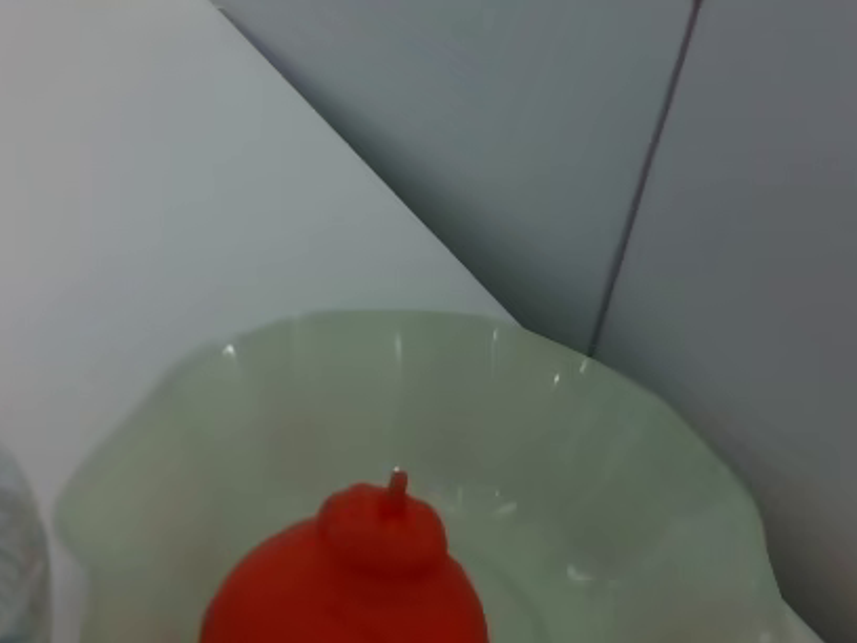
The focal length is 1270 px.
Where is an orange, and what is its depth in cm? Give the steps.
Location: (349, 633)
Opposite edges: (206, 609), (482, 609)
Size in pixels = 482 − 206 = 276 px
True size ≈ 8.0 cm
Depth = focal length × true size ÷ size in pixels = 1270 × 8.0 ÷ 276 = 36.8 cm
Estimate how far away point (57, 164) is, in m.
0.609
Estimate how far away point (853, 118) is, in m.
0.434
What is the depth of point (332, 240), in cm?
60.1
